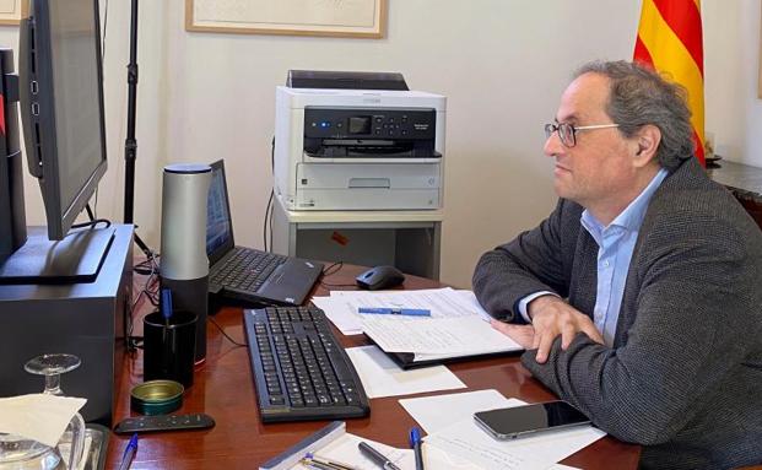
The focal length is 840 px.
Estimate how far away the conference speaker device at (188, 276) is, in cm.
131.5
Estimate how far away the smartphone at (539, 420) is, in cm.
119.1
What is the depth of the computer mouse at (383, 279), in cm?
190.5
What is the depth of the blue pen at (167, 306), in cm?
126.2
